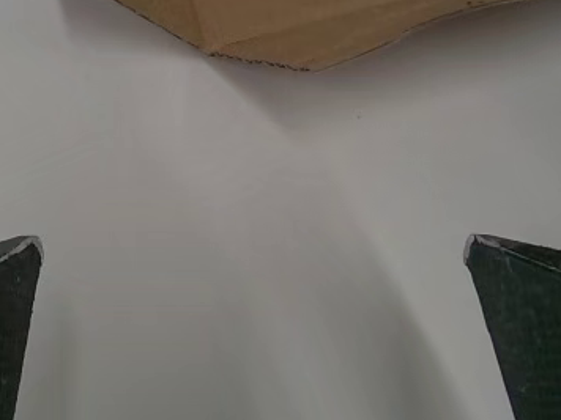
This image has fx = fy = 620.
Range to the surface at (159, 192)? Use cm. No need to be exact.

The surface at (159, 192) has a depth from the camera of 16 cm.

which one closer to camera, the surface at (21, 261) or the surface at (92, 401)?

Of the surface at (92, 401) and the surface at (21, 261), the one nearer the lens is the surface at (21, 261).

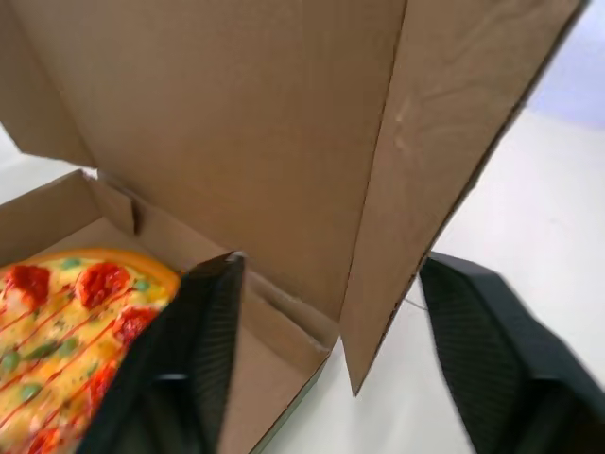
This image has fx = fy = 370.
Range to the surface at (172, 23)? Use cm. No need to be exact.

The surface at (172, 23) has a depth from the camera of 13 cm.

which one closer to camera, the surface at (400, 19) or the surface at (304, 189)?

Of the surface at (304, 189) and the surface at (400, 19), the one nearer the lens is the surface at (400, 19).

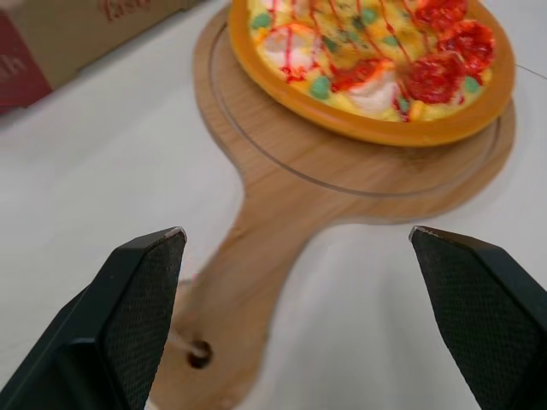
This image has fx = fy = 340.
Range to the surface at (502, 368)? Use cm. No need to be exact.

The surface at (502, 368) has a depth from the camera of 6 cm.

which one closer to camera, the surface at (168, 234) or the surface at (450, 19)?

Of the surface at (450, 19) and the surface at (168, 234), the one nearer the lens is the surface at (168, 234).

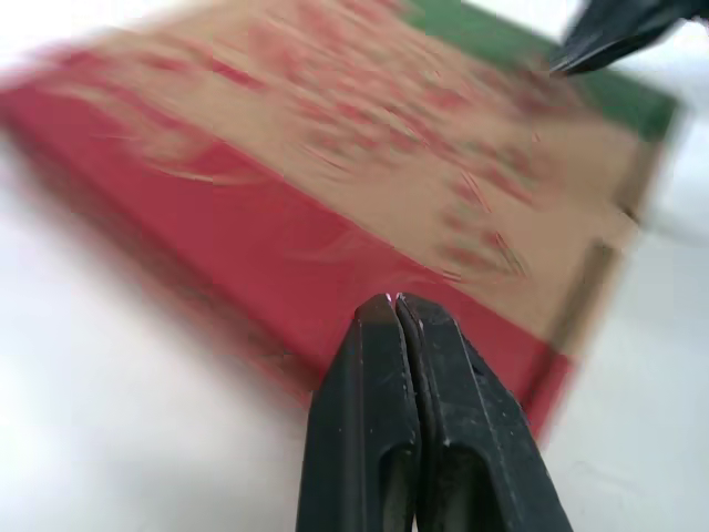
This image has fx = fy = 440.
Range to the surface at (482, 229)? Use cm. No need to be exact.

The surface at (482, 229) has a depth from the camera of 14 cm.

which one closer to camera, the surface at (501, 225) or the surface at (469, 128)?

Of the surface at (469, 128) and the surface at (501, 225), the one nearer the lens is the surface at (501, 225).

